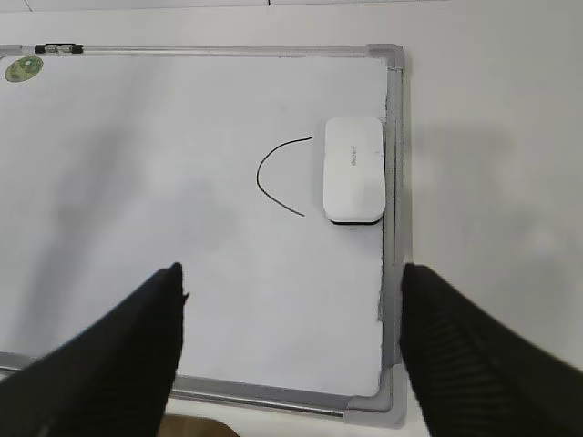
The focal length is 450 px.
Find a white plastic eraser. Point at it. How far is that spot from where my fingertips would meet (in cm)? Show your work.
Where the fingertips would meet: pixel (289, 295), depth ≈ 12.1 cm
White plastic eraser: pixel (355, 195), depth ≈ 43.9 cm
Forward = object depth − fingertip depth = 43.9 − 12.1 = 31.8 cm
Right of the fingertips ≈ 6.2 cm
Down from the fingertips ≈ -3.2 cm
Total distance = √(forward² + right² + down²) = √(31.8² + 6.2² + (-3.2)²) = 32.6 cm
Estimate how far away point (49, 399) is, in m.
0.064
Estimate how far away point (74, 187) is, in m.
0.520
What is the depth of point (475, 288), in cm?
40.8
